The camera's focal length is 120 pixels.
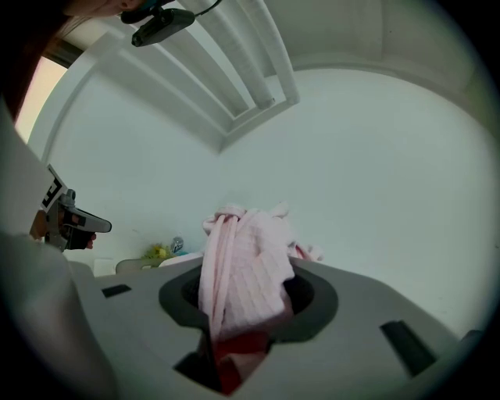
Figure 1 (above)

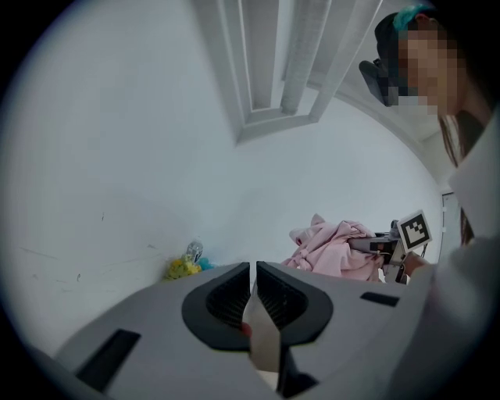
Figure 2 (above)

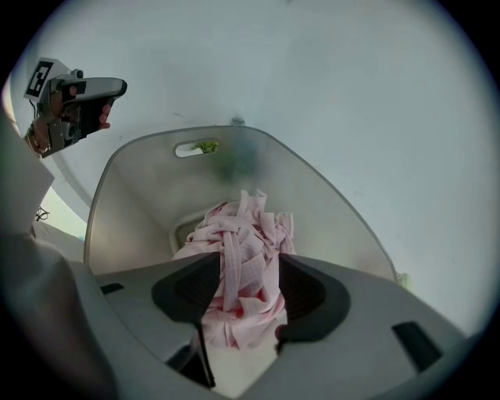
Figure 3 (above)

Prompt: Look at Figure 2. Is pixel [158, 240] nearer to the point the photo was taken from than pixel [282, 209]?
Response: Yes.

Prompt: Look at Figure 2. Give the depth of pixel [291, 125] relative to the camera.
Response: 0.762 m, roughly.

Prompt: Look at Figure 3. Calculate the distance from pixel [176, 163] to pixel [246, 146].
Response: That's roughly 0.146 m.

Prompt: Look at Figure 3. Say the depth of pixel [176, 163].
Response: Estimated at 0.193 m.

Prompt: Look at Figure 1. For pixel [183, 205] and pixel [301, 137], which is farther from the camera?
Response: I'd go with pixel [183, 205].

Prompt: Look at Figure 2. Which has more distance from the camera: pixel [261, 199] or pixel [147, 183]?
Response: pixel [261, 199]

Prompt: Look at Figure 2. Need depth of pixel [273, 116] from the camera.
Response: Close to 0.783 m.

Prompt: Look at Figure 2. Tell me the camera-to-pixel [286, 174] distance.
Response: It's roughly 0.709 m from the lens.

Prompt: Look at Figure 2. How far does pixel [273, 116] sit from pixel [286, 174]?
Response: Looks like 0.486 m.

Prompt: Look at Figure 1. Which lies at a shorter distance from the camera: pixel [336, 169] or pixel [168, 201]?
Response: It's pixel [336, 169].

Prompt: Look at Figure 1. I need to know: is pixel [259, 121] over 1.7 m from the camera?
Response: No.

